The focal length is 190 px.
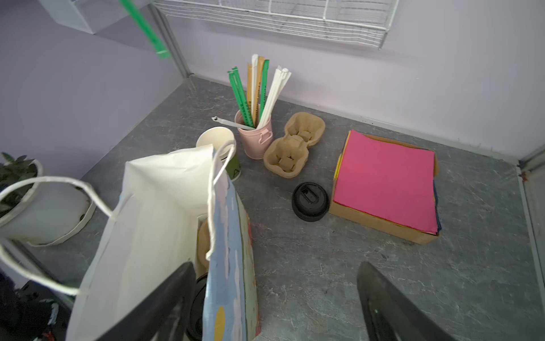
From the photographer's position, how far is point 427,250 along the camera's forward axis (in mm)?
405

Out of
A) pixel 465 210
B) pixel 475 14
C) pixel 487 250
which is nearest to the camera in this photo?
pixel 475 14

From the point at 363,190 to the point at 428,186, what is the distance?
142 millimetres

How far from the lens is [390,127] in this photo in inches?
23.69

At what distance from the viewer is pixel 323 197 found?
0.454 metres

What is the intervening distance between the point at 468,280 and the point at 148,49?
3.604ft

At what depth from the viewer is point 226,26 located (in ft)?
2.052

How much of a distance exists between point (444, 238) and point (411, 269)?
0.352ft

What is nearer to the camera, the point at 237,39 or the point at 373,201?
the point at 373,201

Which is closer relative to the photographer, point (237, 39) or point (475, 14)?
point (475, 14)

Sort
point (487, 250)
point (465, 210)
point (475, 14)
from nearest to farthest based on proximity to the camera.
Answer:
point (475, 14)
point (487, 250)
point (465, 210)

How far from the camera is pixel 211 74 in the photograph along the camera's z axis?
0.817m

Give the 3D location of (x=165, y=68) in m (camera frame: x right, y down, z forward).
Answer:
(-0.454, -0.371, 0.788)

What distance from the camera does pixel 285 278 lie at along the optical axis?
39.7cm

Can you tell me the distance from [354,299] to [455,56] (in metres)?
0.534

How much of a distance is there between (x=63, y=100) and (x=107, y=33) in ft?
0.753

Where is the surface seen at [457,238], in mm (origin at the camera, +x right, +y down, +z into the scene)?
(392, 151, 413)

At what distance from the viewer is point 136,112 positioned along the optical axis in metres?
0.741

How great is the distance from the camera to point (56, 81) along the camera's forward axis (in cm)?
52.8

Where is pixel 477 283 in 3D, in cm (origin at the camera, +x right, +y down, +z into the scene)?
(38.9, 21.7, 36.8)

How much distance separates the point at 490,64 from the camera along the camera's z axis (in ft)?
1.340

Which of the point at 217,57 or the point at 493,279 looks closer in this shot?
the point at 493,279

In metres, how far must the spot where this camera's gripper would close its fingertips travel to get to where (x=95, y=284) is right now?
0.204

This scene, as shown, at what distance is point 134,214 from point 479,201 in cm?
69.2

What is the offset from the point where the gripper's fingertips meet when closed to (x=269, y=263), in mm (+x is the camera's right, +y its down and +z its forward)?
(-11, 152, 320)

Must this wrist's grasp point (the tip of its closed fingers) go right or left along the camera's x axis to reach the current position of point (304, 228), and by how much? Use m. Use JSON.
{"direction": "right", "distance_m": 0.068}

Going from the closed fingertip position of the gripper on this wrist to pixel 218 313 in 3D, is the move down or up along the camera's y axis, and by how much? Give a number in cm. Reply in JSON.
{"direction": "down", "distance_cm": 7.2}
